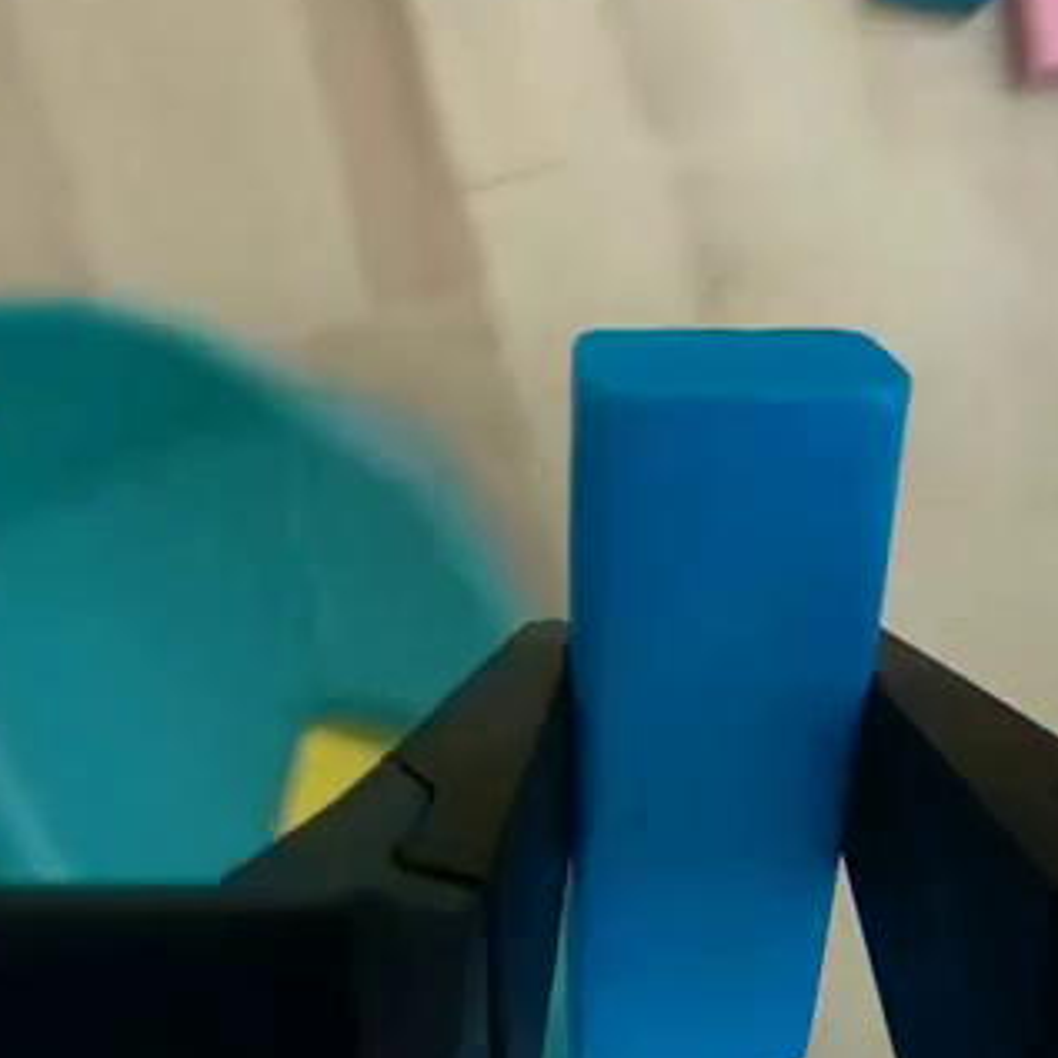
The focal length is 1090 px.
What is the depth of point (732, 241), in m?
0.251
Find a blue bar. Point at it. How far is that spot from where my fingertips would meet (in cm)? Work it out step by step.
Where the fingertips would meet: at (705, 660), depth ≈ 10.9 cm
Blue bar: at (735, 642), depth ≈ 8.6 cm
Forward = object depth − fingertip depth = 8.6 − 10.9 = -2.3 cm
Right of the fingertips ≈ 0.0 cm
Down from the fingertips ≈ -0.5 cm
Total distance = √(forward² + right² + down²) = √((-2.3)² + 0.0² + (-0.5)²) = 2.4 cm
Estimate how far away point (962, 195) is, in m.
0.246
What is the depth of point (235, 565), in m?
0.268
